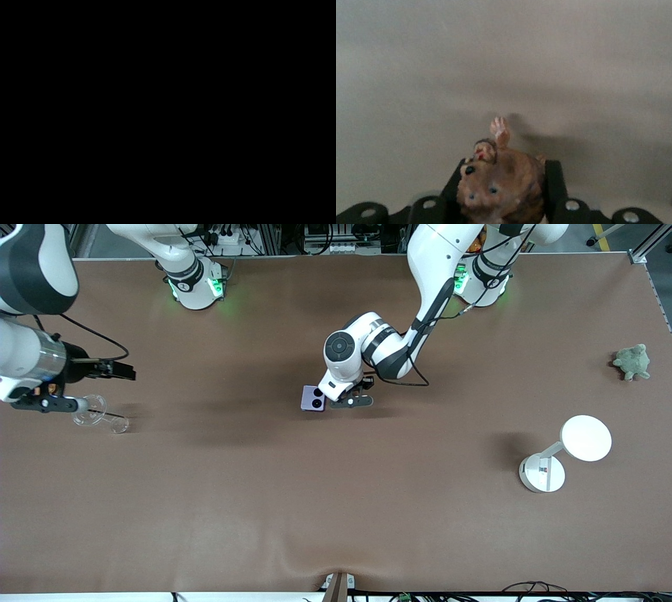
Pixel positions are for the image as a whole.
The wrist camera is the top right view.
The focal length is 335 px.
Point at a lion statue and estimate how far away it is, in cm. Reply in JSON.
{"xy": [501, 196], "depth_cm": 11.0}
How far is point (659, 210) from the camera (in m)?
0.18
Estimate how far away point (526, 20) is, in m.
0.16
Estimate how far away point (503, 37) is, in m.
0.17
